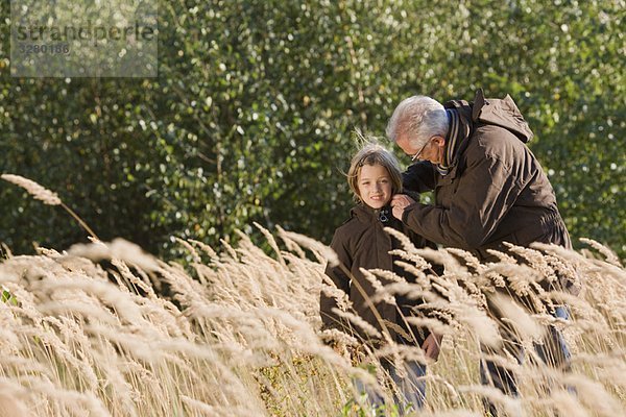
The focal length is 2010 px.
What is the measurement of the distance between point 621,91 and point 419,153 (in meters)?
10.7

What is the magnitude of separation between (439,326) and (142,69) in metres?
16.2

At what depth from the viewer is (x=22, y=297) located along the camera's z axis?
7.11 meters

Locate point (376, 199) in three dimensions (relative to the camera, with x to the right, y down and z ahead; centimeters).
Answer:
(26, -4, 815)

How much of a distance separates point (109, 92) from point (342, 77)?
4245mm

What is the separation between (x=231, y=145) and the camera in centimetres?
1931

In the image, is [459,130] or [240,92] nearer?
[459,130]

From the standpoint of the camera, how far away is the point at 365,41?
63.2 ft

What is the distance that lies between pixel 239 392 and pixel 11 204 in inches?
699

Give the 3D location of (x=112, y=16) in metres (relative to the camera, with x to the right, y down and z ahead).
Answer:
(-2.24, -2.15, 22.44)

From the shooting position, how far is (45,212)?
23.1 meters

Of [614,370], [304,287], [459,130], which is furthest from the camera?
[304,287]

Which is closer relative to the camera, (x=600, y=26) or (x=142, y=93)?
(x=600, y=26)

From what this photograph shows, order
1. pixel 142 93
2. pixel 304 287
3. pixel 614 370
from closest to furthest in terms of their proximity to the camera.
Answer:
pixel 614 370
pixel 304 287
pixel 142 93

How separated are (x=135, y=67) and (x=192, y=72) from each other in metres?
2.86

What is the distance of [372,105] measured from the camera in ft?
64.7

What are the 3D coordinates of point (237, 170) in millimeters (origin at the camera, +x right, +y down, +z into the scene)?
(-715, -360, 18984)

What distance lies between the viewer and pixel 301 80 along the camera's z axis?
20.0m

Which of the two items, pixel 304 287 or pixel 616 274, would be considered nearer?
pixel 616 274

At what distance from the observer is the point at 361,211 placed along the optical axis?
8.26 m

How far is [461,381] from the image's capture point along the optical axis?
9.08m

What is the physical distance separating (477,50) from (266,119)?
3133 millimetres

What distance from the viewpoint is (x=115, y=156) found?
22781 mm
